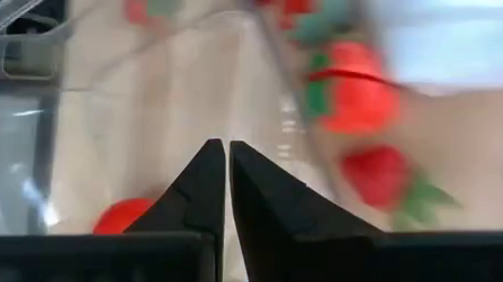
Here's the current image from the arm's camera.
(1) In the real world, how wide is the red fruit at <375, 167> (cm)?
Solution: around 2.8 centimeters
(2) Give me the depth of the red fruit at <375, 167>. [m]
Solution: around 0.175 meters
